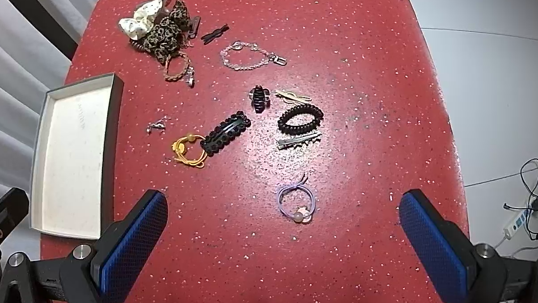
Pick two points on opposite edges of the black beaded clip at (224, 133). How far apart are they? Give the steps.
True size ≈ 8.1 cm
Edge pixels: (204, 149), (246, 116)
Size in pixels = √((246 - 204)² + (149 - 116)²) = 53 px
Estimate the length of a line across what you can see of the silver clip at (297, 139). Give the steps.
True size ≈ 6.5 cm
Edge pixels: (277, 144), (321, 134)
Size in pixels = √((321 - 277)² + (144 - 134)²) = 45 px
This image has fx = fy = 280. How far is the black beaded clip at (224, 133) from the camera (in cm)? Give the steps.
Depth = focal length × true size / size in pixels = 280 × 8.1 / 53 = 42.8 cm
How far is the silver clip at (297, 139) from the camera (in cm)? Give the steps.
Depth = focal length × true size / size in pixels = 280 × 6.5 / 45 = 40.4 cm
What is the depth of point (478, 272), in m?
0.057
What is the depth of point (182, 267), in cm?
33.2
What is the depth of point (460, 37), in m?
1.153
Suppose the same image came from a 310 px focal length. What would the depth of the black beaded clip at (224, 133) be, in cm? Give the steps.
Depth = focal length × true size / size in pixels = 310 × 8.1 / 53 = 47.4 cm
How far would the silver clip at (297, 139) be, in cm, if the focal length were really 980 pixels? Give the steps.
Depth = focal length × true size / size in pixels = 980 × 6.5 / 45 = 141.6 cm
